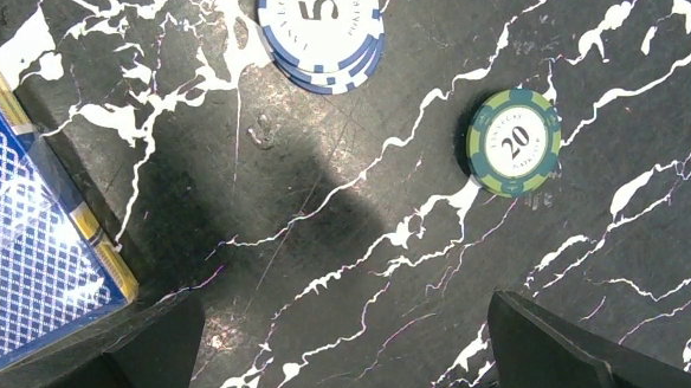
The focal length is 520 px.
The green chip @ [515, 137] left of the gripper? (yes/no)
No

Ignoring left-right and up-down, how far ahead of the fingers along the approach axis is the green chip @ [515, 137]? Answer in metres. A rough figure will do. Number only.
0.07

